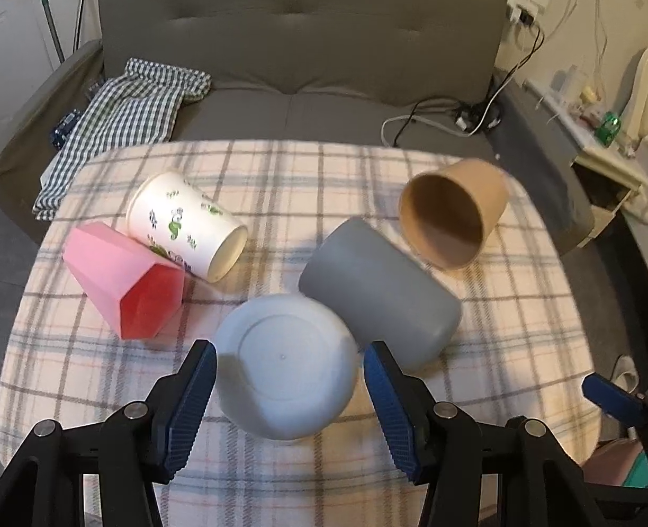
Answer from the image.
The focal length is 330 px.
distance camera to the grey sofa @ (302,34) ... 69.0 cm
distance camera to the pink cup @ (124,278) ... 18.1 cm
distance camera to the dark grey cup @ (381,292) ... 20.1 cm
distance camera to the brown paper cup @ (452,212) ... 33.1 cm
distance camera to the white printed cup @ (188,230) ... 21.6 cm
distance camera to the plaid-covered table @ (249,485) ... 17.6 cm
